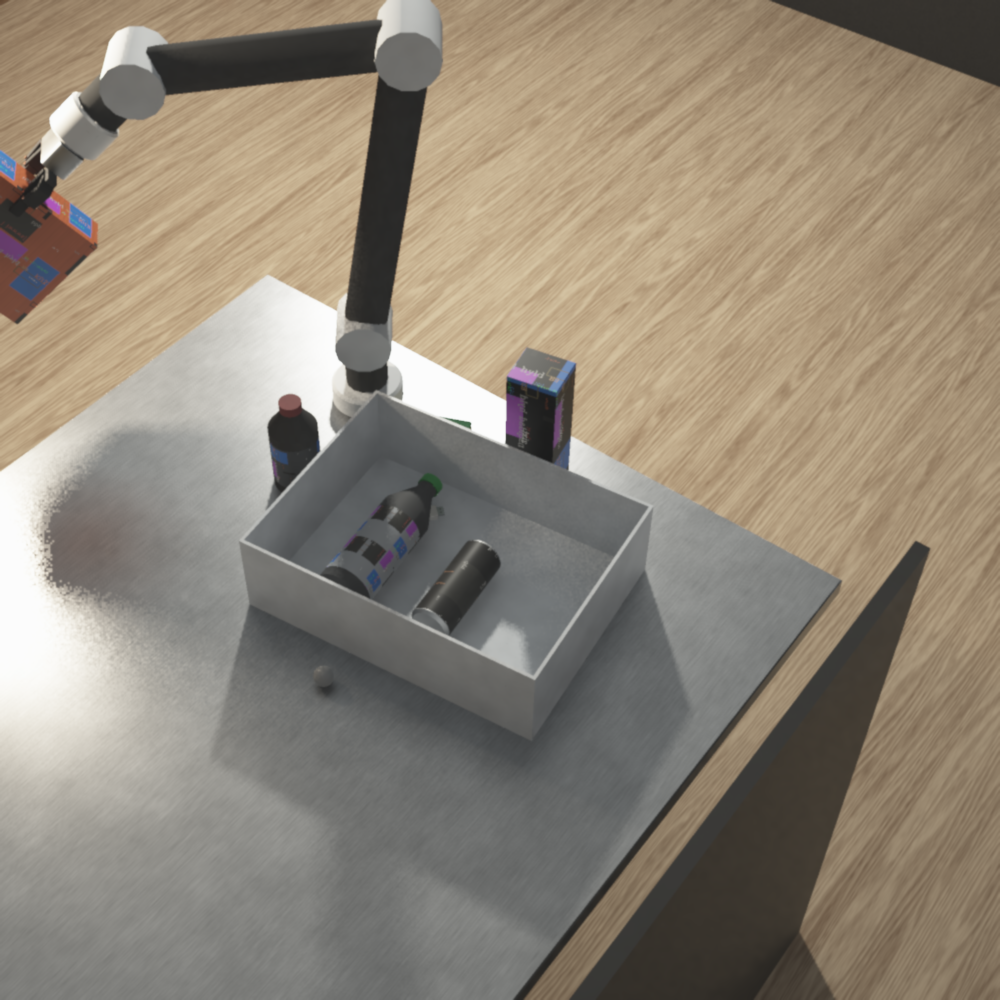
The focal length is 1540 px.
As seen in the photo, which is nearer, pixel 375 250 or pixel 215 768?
pixel 215 768

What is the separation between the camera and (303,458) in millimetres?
1980

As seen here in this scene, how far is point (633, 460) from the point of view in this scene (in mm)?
3285

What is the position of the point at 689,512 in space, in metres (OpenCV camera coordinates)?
(0.249, 0.016, 2.021)

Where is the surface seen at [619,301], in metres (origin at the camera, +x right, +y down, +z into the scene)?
(0.283, -0.470, 3.637)

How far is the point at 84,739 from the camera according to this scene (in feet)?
5.804

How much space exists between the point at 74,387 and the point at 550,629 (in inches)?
73.77

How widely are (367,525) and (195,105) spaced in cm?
259.2

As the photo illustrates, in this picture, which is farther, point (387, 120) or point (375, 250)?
point (375, 250)

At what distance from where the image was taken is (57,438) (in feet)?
6.872

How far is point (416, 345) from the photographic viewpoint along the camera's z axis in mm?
3521

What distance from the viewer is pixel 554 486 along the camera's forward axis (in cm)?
193.2

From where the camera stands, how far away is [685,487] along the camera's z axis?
3.235 metres

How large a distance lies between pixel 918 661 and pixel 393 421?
1.381 meters

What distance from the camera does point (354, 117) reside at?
4133mm

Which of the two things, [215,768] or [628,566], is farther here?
[628,566]

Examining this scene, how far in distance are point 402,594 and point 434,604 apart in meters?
0.089
